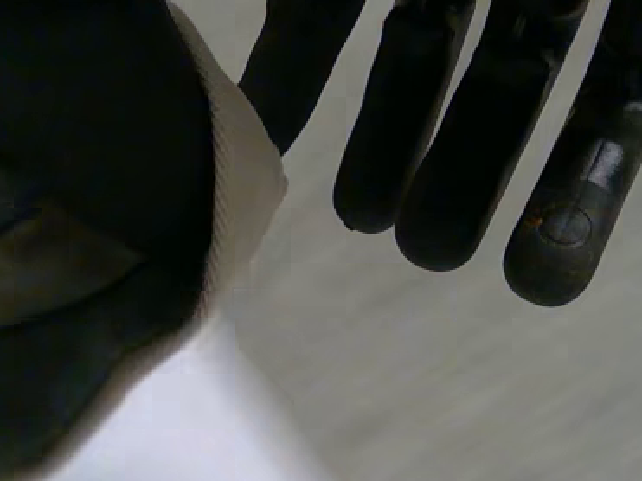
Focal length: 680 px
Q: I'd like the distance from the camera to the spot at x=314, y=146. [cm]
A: approximately 62.6 cm
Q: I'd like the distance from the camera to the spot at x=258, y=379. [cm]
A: approximately 62.6 cm
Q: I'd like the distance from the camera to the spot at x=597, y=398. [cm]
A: approximately 51.6 cm
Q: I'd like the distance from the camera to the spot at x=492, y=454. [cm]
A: approximately 54.2 cm
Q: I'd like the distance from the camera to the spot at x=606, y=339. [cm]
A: approximately 51.8 cm
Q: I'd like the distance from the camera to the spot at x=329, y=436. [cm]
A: approximately 59.5 cm
